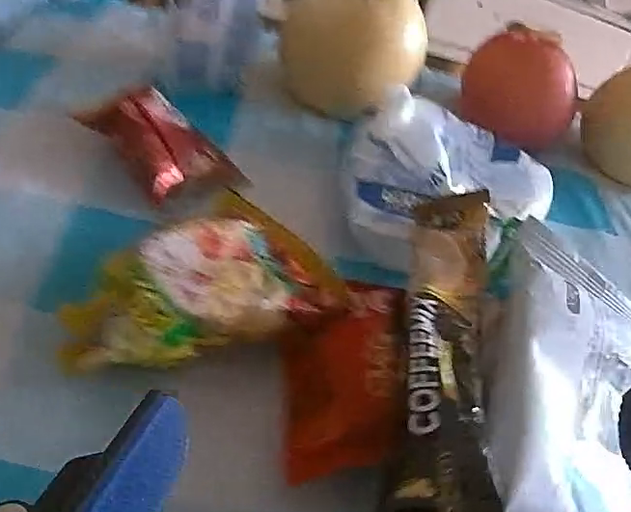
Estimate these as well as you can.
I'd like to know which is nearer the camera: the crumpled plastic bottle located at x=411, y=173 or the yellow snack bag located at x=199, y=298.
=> yellow snack bag
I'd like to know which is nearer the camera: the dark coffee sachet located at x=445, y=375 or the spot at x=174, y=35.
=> dark coffee sachet located at x=445, y=375
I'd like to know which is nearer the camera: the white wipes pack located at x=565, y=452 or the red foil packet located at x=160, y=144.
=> white wipes pack
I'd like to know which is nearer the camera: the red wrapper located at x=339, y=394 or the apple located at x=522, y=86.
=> red wrapper
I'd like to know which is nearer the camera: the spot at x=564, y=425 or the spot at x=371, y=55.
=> spot at x=564, y=425
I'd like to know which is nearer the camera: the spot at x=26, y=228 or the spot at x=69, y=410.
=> spot at x=69, y=410
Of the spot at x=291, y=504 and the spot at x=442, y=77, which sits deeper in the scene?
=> spot at x=442, y=77
